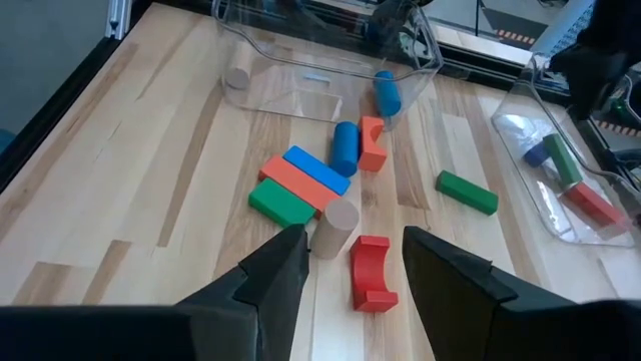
Input: How far away is the plain wood cylinder from the hand's fingertips, in cm? Number only.
Output: 15.4
Input: The red arch: how do the jaws need to move on all three axes to get there, in cm? Number only. Count right and down and forward as positive.
Output: [+3.3, +12.7, +15.7]
